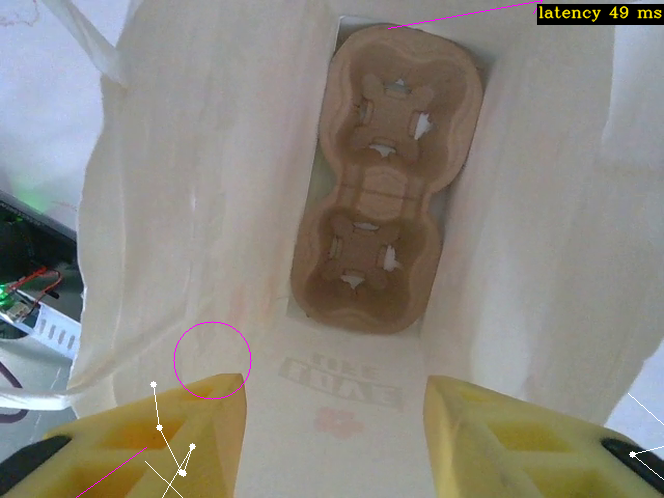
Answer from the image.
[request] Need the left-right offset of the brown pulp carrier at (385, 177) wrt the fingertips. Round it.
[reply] right by 4 cm
